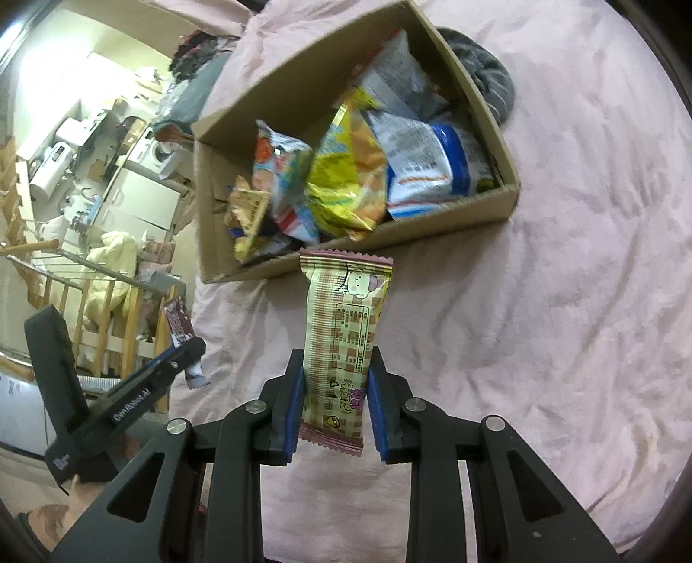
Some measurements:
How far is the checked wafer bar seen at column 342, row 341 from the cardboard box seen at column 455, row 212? Looks like 9.4 cm.
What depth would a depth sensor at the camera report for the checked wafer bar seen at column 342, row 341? Maybe 10.3 cm.
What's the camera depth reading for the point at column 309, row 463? I'd say 20.2 cm.
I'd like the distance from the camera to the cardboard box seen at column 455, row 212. It's 13.3 cm away.
